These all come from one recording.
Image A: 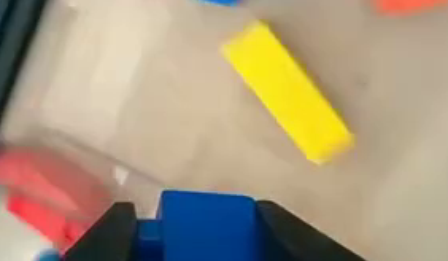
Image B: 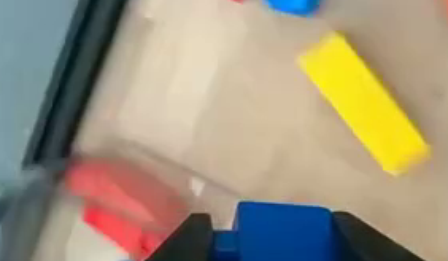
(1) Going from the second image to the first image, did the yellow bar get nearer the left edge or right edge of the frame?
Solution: left edge
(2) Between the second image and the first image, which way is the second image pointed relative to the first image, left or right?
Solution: left
